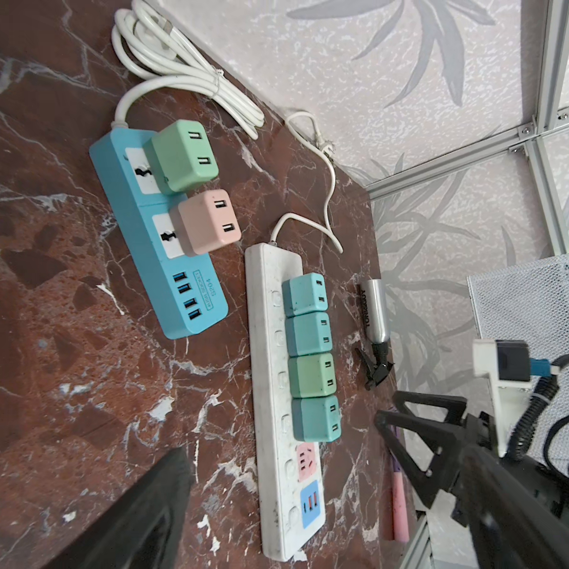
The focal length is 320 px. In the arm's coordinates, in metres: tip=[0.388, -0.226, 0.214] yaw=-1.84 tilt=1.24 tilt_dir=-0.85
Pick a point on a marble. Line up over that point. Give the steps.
Marble: pixel (13, 441)
Going straight down, the gripper lands at: (28, 458)
Error right in the picture: about -0.011 m
Error up in the picture: about 0.008 m
Picture right, in the arm's axes = (cos(yaw), sin(yaw)) = (cos(-1.84), sin(-1.84)) = (-0.266, -0.964)
Picture up, in the arm's axes = (-sin(yaw), cos(yaw)) = (0.964, -0.266)
Move = error right * picture right + error up * picture up = -0.011 * (-0.266, -0.964) + 0.008 * (0.964, -0.266) = (0.011, 0.008) m
Goal = tip + move = (0.388, -0.226) + (0.011, 0.008) = (0.399, -0.218) m
Length of the move = sqrt(0.011^2 + 0.008^2) = 0.014 m
Lined up before the move (within 0.02 m)? 0.014 < 0.02, so yes
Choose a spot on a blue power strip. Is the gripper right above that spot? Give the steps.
Blue power strip: pixel (180, 281)
Going straight down, the gripper lands at: (28, 458)
Error right in the picture: about 0.051 m
Error up in the picture: about 0.121 m
Picture right, in the arm's axes = (cos(yaw), sin(yaw)) = (cos(-1.84), sin(-1.84)) = (-0.266, -0.964)
Picture up, in the arm's axes = (-sin(yaw), cos(yaw)) = (0.964, -0.266)
Move = error right * picture right + error up * picture up = 0.051 * (-0.266, -0.964) + 0.121 * (0.964, -0.266) = (0.103, -0.081) m
Goal = tip + move = (0.388, -0.226) + (0.103, -0.081) = (0.491, -0.307) m
Length of the move = sqrt(0.103^2 + (-0.081)^2) = 0.131 m
Lined up (within 0.02 m)? 0.131 >= 0.02, so no
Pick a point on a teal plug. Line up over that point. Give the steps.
Teal plug: pixel (316, 411)
Going straight down, the gripper lands at: (28, 458)
Error right in the picture: about 0.212 m
Error up in the picture: about 0.037 m
Picture right, in the arm's axes = (cos(yaw), sin(yaw)) = (cos(-1.84), sin(-1.84)) = (-0.266, -0.964)
Picture up, in the arm's axes = (-sin(yaw), cos(yaw)) = (0.964, -0.266)
Move = error right * picture right + error up * picture up = 0.212 * (-0.266, -0.964) + 0.037 * (0.964, -0.266) = (-0.021, -0.214) m
Goal = tip + move = (0.388, -0.226) + (-0.021, -0.214) = (0.367, -0.440) m
Length of the move = sqrt((-0.021)^2 + (-0.214)^2) = 0.215 m
Lined up before the move (within 0.02 m)? 0.215 >= 0.02, so no
